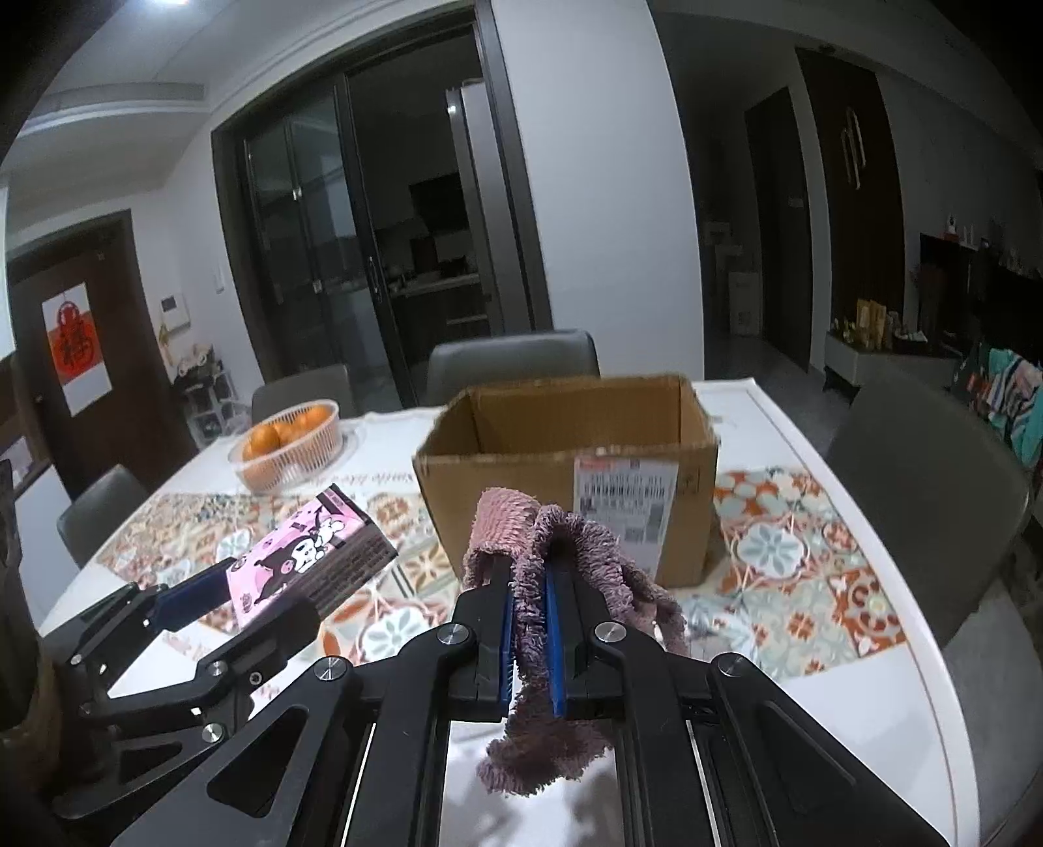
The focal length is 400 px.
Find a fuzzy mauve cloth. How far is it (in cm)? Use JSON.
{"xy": [541, 748], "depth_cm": 9.6}
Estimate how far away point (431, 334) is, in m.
3.57
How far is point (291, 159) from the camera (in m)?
1.30
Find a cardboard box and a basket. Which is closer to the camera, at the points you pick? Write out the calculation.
Cardboard box: at (639, 474), depth ≈ 27.3 cm
Basket: at (280, 468), depth ≈ 62.1 cm
Depths: 27.3 < 62.1
Answer: cardboard box
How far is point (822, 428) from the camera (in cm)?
174.0
